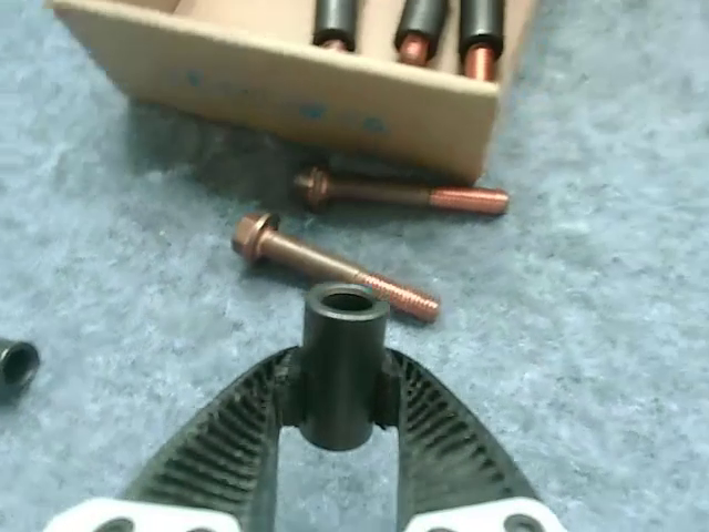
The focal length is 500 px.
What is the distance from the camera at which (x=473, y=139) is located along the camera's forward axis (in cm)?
15.4

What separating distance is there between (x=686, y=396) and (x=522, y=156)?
0.312 ft

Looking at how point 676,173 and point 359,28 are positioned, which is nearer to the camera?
point 676,173

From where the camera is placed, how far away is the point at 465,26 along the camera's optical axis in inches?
7.31

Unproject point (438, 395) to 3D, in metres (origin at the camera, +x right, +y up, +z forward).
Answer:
(0.015, -0.027, 0.106)

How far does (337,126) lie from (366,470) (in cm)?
11.4

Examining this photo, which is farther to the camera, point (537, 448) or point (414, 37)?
point (414, 37)

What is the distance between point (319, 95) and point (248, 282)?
0.07 metres

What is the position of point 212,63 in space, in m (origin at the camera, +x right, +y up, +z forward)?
(-0.050, 0.066, 0.163)

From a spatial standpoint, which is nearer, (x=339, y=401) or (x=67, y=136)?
(x=339, y=401)

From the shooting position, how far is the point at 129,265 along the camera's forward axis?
0.619 feet

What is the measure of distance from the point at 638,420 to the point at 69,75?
25.8 centimetres

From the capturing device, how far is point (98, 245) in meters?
0.19

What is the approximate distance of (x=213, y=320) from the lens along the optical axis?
178mm

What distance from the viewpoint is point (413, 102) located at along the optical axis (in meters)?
0.15

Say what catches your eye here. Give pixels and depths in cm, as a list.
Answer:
- box wall (390,124): 16.1 cm
- black sleeve (345,359): 10.6 cm

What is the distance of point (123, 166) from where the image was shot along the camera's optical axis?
0.662 ft

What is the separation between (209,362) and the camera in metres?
0.17
